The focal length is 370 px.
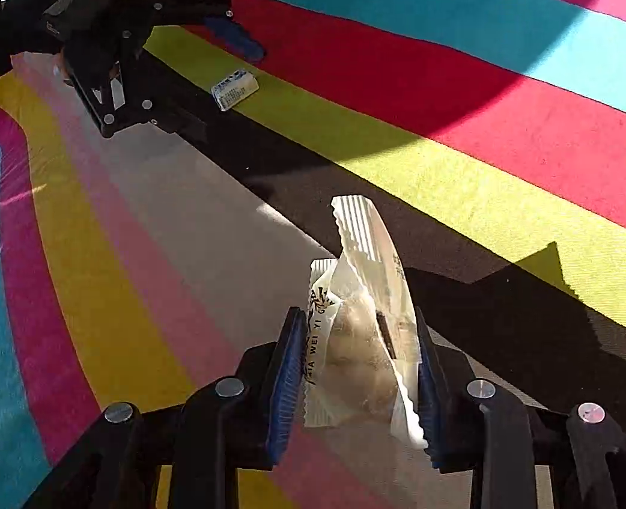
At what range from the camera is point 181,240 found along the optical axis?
18.7 cm

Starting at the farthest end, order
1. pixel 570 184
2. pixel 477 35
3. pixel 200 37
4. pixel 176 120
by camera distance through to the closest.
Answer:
pixel 200 37 → pixel 176 120 → pixel 477 35 → pixel 570 184

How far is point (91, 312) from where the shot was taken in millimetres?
165

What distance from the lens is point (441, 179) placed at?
17.6cm

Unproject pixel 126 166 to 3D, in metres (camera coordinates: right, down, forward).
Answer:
(-0.136, -0.060, 0.239)

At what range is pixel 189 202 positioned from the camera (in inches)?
8.05

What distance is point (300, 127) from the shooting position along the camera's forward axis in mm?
228

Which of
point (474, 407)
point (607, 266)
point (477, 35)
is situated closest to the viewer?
point (474, 407)

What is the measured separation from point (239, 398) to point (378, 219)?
0.08 meters

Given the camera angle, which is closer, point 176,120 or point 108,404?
point 108,404

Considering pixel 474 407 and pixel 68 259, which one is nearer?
pixel 474 407

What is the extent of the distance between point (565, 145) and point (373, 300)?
130 mm

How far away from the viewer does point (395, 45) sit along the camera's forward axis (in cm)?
21.2

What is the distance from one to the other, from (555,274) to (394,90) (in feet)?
0.47

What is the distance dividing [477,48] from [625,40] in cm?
9.3

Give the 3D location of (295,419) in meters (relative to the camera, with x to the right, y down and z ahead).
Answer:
(-0.007, 0.060, 0.126)

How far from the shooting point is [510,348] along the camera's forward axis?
12.3 cm

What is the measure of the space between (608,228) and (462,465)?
0.420 ft

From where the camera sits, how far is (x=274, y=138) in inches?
9.02

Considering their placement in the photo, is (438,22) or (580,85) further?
(438,22)

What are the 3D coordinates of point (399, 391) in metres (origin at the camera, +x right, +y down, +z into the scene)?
(0.021, 0.036, 0.089)

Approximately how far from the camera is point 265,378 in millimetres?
84

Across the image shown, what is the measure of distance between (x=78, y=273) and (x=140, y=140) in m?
0.12
